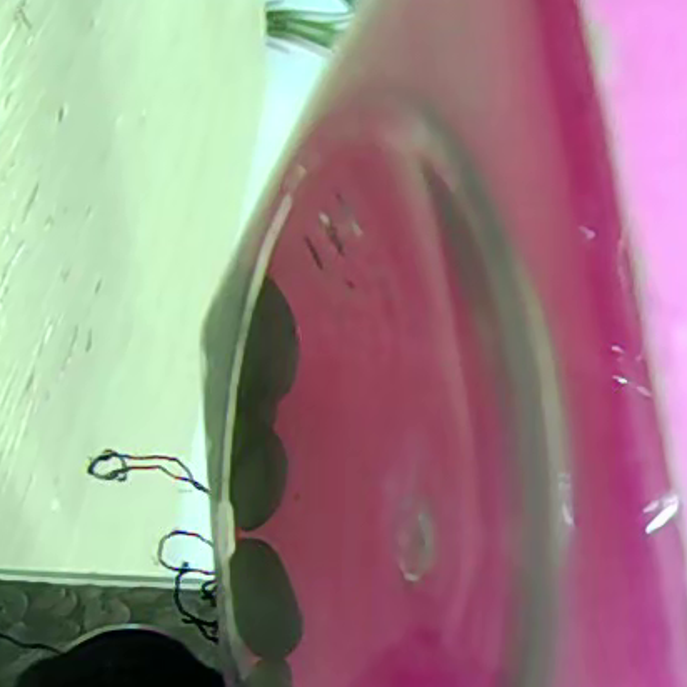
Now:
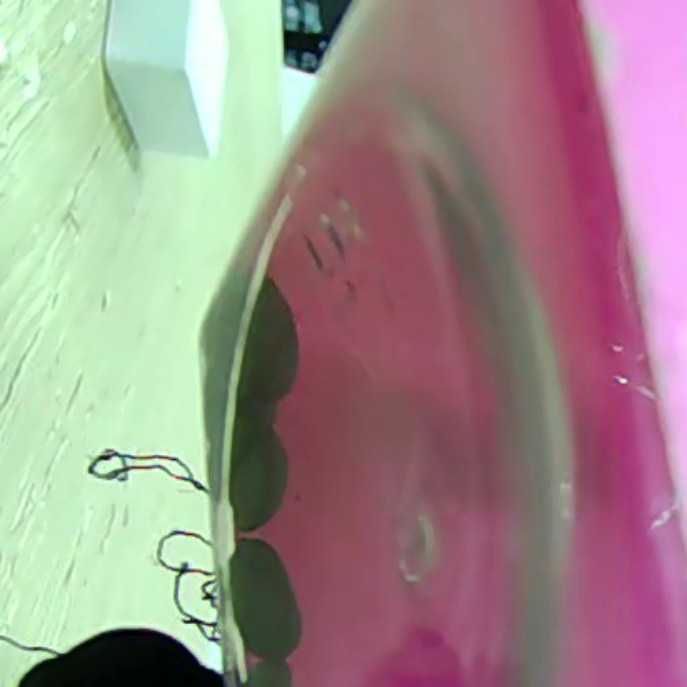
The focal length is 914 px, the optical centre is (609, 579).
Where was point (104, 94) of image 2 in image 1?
out of view
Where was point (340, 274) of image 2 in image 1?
on the gripper
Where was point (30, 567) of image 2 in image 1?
out of view
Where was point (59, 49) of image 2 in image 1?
out of view
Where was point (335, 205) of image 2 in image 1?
on the gripper
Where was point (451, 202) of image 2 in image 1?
on the gripper
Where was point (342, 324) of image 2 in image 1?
on the gripper
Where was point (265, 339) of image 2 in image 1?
on the gripper
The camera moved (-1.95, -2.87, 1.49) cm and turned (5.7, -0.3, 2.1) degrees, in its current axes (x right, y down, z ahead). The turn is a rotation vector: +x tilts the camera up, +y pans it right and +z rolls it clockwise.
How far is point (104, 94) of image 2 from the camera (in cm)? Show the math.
In image 1: out of view, so can't triangulate
Depth ≈ 32.6 cm
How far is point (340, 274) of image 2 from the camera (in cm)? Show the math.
In image 1: it moves with the camera, so can't triangulate
Depth ≈ 7.3 cm
